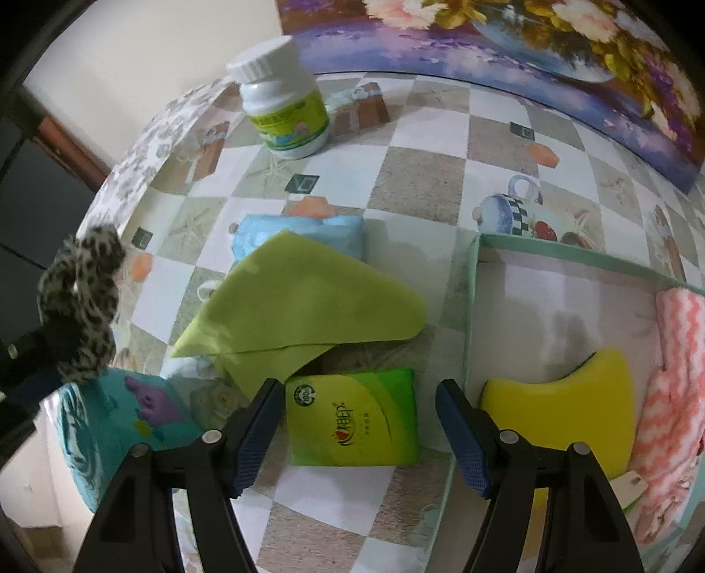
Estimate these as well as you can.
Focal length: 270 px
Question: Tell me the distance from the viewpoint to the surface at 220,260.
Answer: 18.8 centimetres

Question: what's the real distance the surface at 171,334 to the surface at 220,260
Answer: 7.3 centimetres

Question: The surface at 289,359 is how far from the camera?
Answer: 13.7 centimetres

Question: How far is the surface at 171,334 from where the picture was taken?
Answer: 18.0 centimetres

